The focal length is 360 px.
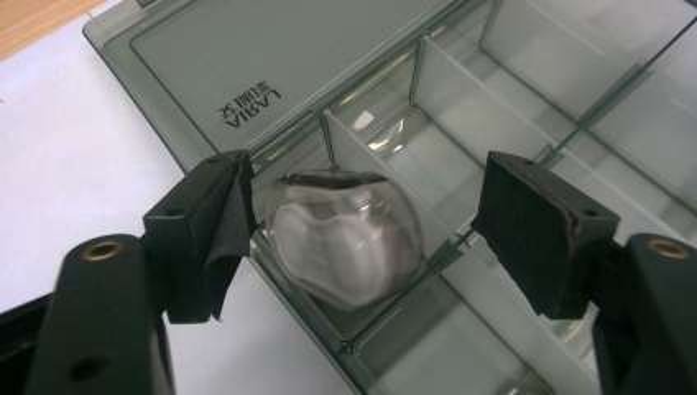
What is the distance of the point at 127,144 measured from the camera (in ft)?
0.563

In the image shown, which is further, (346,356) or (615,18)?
(615,18)

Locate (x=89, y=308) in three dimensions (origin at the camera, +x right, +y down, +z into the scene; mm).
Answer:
(-39, 17, 53)

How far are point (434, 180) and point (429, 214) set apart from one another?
0.162ft

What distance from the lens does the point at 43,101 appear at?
0.182m

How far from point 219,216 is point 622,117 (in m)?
0.159

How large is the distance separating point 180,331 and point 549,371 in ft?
0.455

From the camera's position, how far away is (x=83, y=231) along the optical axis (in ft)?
0.516

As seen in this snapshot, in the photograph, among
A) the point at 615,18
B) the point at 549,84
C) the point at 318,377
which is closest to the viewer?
the point at 318,377

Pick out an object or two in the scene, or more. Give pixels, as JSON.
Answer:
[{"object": "clear ball", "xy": [346, 242]}, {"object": "box", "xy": [528, 107]}]

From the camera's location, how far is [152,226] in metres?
0.067

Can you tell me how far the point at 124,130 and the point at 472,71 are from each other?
174mm

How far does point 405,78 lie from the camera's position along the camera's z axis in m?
0.174

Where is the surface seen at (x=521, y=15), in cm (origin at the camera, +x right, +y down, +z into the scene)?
(7.3, -7.7, 15.0)

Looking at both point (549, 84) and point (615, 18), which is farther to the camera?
point (615, 18)

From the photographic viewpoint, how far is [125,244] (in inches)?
2.65

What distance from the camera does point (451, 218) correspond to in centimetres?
15.2

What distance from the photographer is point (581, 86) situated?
0.488 ft
